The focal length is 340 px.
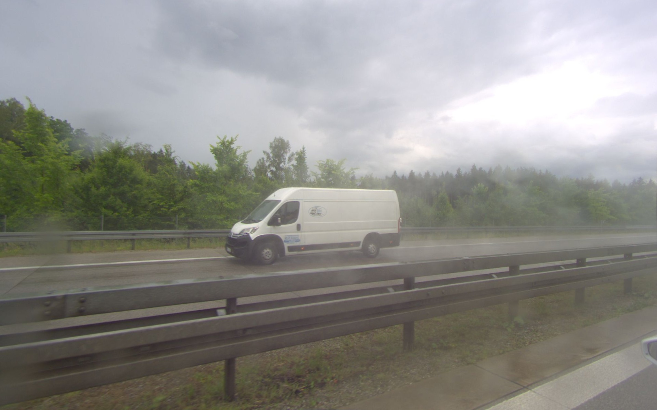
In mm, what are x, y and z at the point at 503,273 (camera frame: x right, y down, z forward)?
(2691, 992, 5249)

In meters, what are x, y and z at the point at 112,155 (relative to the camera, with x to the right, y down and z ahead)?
(-10.08, -2.30, 15.56)

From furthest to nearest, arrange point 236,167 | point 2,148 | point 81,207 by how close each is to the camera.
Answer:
point 236,167 > point 81,207 > point 2,148

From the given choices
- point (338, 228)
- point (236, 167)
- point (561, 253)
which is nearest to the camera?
point (561, 253)

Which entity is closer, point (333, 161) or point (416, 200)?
point (416, 200)

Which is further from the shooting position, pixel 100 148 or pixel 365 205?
pixel 100 148

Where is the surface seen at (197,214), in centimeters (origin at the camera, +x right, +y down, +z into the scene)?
(-692, 33, 1749)

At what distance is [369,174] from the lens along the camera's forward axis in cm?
2329

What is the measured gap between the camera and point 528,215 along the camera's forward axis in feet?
109

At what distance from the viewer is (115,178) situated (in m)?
15.5

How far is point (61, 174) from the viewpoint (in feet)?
48.5

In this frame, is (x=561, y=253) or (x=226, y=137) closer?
(x=561, y=253)

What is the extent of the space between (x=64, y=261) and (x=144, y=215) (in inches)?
282

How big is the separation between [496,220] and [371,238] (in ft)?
75.4

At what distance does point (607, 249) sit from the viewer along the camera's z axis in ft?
20.5

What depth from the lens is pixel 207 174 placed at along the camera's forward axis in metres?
17.8

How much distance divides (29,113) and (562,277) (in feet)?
62.8

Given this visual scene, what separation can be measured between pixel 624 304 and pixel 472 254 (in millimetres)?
3525

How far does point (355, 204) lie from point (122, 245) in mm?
9980

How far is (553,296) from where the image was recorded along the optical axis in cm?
647

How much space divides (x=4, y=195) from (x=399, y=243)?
16.2 m

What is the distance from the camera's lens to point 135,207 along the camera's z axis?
53.4 ft

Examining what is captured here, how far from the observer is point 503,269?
511cm
